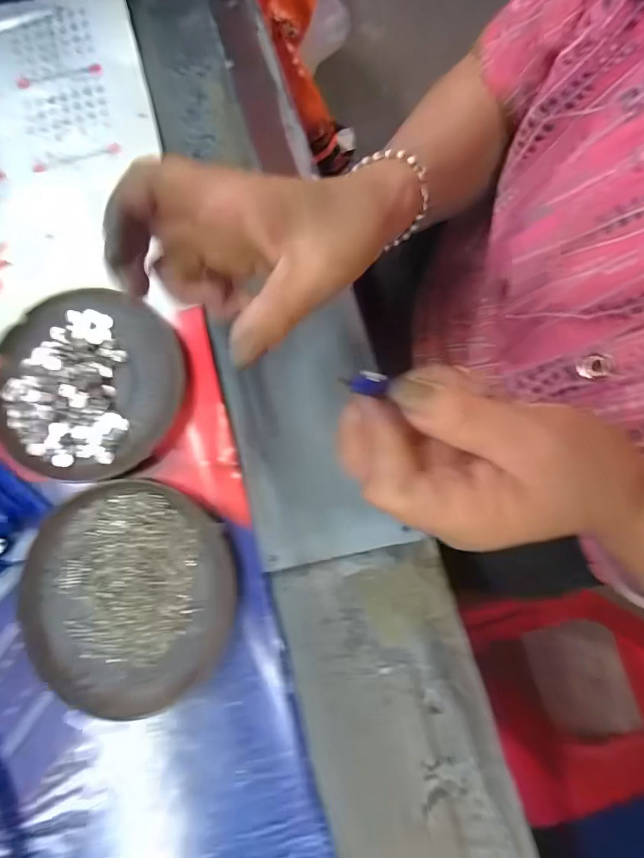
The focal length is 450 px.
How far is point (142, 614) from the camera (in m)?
0.243
